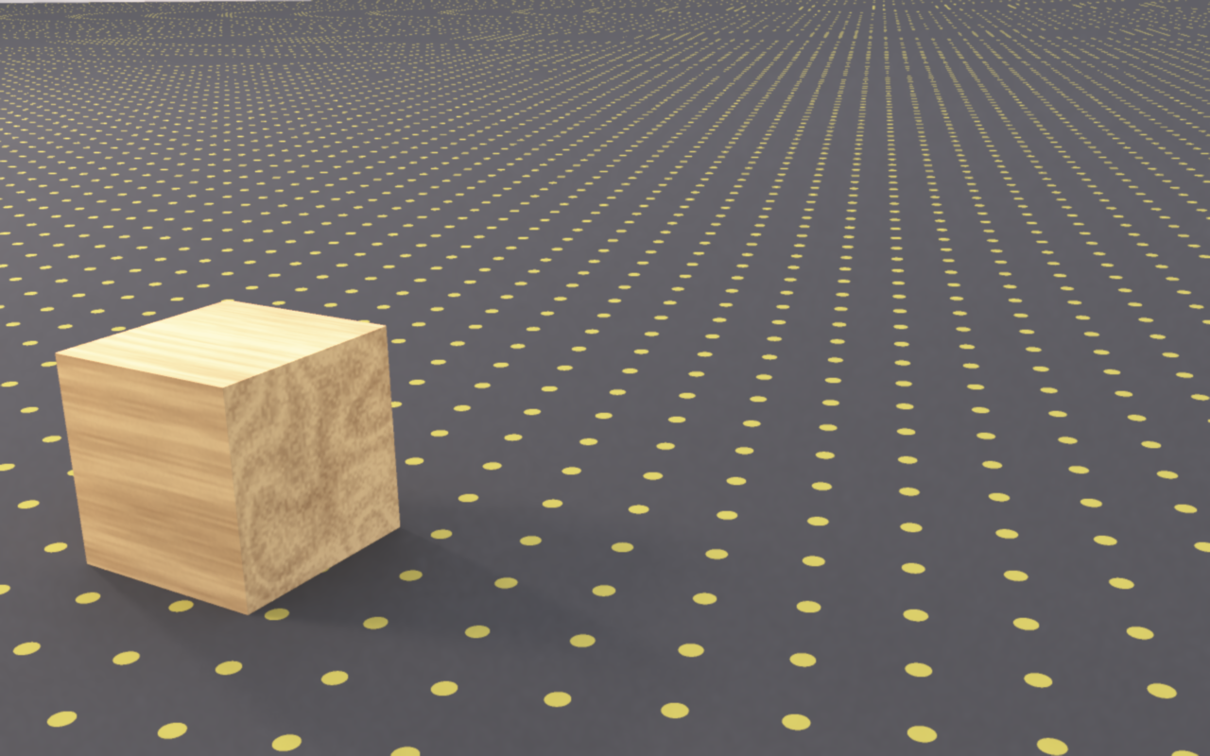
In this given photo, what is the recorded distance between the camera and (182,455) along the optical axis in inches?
8.71

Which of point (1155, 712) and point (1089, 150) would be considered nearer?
point (1155, 712)

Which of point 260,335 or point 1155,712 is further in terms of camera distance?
point 260,335

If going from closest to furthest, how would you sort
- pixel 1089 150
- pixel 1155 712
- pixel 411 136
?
pixel 1155 712 < pixel 1089 150 < pixel 411 136

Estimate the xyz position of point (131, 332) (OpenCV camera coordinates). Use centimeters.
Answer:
(-8.8, -0.8, 24.3)

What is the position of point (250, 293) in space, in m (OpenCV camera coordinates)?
(-0.118, -0.028, 0.436)

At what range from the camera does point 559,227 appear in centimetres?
53.1

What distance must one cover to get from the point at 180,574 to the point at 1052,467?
0.585 ft

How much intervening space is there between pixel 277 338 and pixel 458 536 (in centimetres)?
5.1

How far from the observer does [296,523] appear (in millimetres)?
231

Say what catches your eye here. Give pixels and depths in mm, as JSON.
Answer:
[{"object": "cube", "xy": [232, 449], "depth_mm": 215}]

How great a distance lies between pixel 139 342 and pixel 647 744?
0.12 metres

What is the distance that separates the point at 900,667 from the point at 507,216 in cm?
37.7

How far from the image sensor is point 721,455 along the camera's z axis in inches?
11.45

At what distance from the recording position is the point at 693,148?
28.76 inches

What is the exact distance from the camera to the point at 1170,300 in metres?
0.41

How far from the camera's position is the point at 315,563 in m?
0.24

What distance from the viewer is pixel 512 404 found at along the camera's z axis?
0.33m
